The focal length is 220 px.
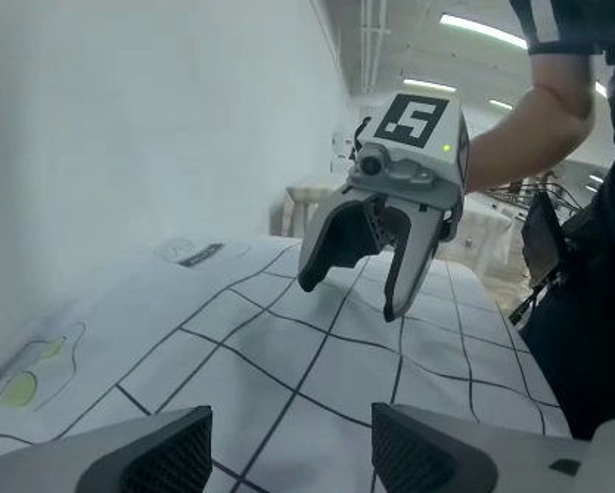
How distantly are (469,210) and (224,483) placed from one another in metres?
1.120

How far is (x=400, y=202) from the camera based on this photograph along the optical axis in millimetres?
177

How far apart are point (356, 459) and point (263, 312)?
0.521 feet

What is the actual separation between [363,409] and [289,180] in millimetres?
1287

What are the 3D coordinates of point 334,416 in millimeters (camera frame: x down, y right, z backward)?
(114, 20, -122)

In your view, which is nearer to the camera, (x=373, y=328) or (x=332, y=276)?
(x=373, y=328)

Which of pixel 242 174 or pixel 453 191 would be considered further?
pixel 242 174

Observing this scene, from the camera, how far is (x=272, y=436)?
0.344 ft

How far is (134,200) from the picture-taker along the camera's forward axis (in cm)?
35.4

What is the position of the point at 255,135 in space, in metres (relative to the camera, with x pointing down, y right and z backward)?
(-0.435, -0.192, -0.833)

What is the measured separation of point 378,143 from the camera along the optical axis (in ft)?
0.589

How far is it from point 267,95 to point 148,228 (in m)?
0.807

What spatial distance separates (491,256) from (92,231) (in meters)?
1.350

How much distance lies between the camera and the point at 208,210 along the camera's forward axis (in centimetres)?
59.2

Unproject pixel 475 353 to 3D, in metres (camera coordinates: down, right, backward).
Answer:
(0.102, 0.178, -0.183)

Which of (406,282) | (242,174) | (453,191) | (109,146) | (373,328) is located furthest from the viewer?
(242,174)

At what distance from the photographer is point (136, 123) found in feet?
1.107

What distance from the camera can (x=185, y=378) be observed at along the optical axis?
135 mm

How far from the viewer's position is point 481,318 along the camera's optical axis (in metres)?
0.237

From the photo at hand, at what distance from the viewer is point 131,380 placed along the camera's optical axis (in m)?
0.125

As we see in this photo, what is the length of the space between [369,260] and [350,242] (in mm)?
160

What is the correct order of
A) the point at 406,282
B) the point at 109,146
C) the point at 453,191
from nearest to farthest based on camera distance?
the point at 406,282, the point at 453,191, the point at 109,146

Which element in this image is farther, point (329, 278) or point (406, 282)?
point (329, 278)
